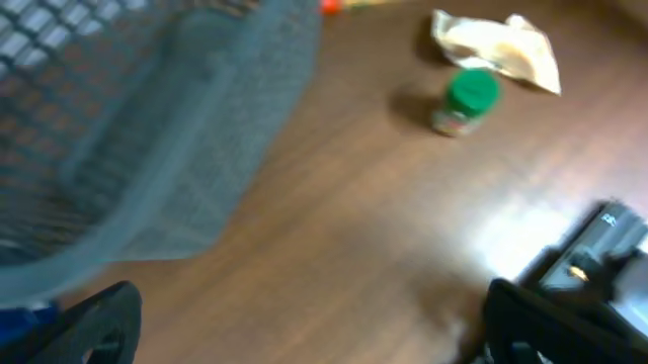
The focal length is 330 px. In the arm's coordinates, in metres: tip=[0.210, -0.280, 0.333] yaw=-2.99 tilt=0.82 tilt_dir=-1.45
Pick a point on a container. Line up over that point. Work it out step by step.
Container: at (471, 96)
Where the gripper would land: (312, 304)
Error right in the picture ≈ 0.201 m
Error up in the picture ≈ 0.258 m
Picture right, in the arm's axes = (cos(yaw), sin(yaw)) = (cos(-2.99), sin(-2.99)) = (-0.989, -0.151)
Picture up, in the arm's axes = (-sin(yaw), cos(yaw)) = (0.151, -0.989)
Move = error right · picture right + error up · picture up = 0.201 · (-0.989, -0.151) + 0.258 · (0.151, -0.989) = (-0.160, -0.286) m
Target = tip + move = (0.210, -0.280) + (-0.160, -0.286) = (0.050, -0.566) m
Length of the move = √((-0.160)² + (-0.286)²) = 0.328 m
Lined up before the move (within 0.02 m)? 0.328 ≥ 0.02, so no
